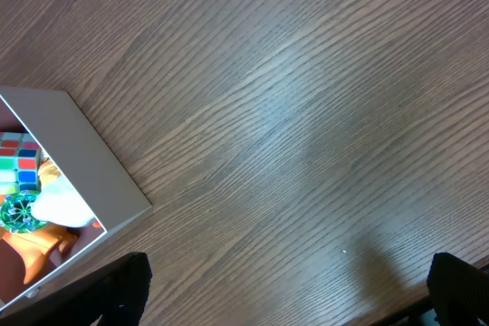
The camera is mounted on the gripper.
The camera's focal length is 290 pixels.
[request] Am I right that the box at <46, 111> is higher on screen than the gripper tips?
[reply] Yes.
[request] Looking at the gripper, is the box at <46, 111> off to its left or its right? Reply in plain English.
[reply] Left!
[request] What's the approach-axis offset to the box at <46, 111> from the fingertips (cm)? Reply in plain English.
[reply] 25.6 centimeters along the approach axis.
